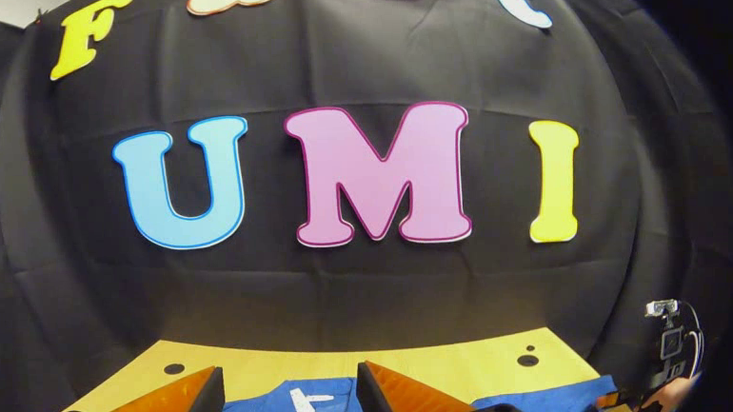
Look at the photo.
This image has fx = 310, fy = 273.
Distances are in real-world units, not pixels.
Question: How far is the spot at pixel [140, 232] from the spot at pixel [425, 77]? Roughly is fine.
Answer: Approximately 73 cm.

Question: What distance separates the spot at pixel [519, 203] from the camera? Roughly is fine.
Answer: Its depth is about 57 cm.

Question: Estimate the distance between the camera and the spot at pixel [401, 213]. Roughly is fine.
Answer: It's roughly 58 cm from the lens.

Question: Report the depth value at the spot at pixel [233, 273]. Roughly is fine.
Answer: 60 cm, roughly.

Question: Is the spot at pixel [247, 121] less than 100 cm from the camera? Answer yes or no.
Answer: Yes.

